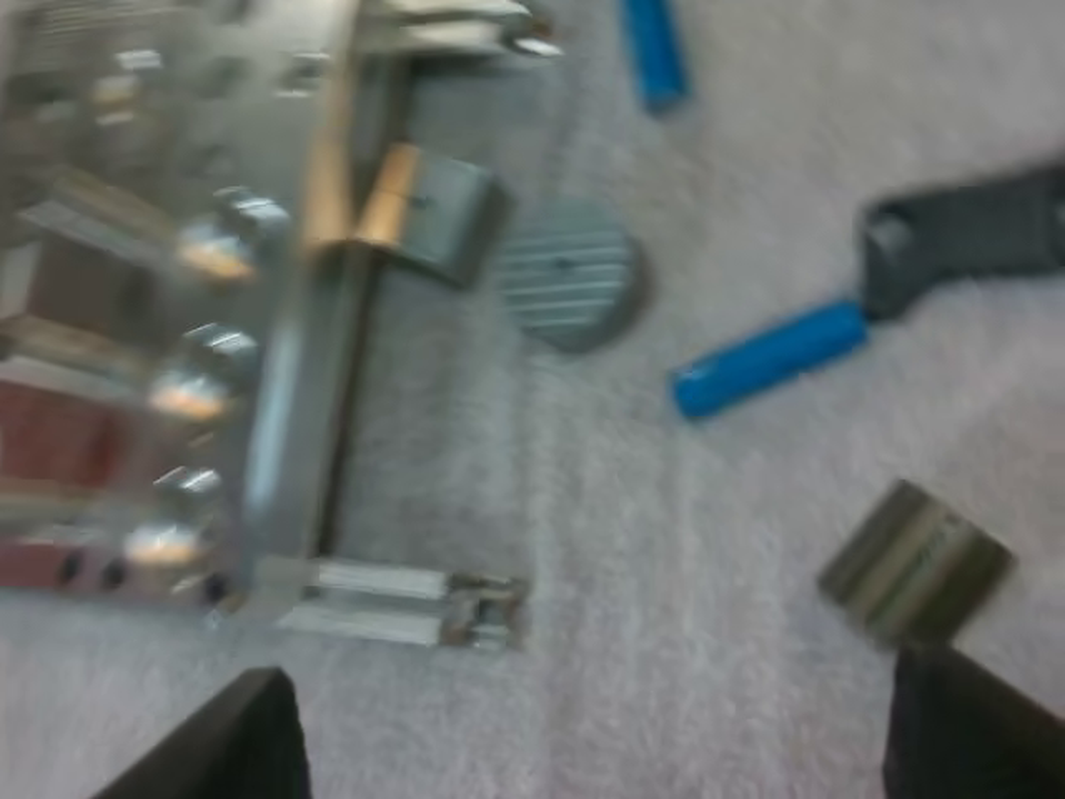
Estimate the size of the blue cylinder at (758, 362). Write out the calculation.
True size ≈ 6.4 cm
Edge pixels: (677, 399), (862, 316)
Apparent size = sqrt((862 - 677)^2 + (399 - 316)^2) = 203 px
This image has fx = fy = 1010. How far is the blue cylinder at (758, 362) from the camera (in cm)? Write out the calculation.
Distance = focal length * true size / apparent size = 1010 * 6.4 / 203 = 31.8 cm
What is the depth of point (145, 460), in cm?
36.9
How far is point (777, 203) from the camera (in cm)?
35.4
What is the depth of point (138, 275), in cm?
38.7
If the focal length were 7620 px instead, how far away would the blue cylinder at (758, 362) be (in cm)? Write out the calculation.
Distance = focal length * true size / apparent size = 7620 * 6.4 / 203 = 240.2 cm
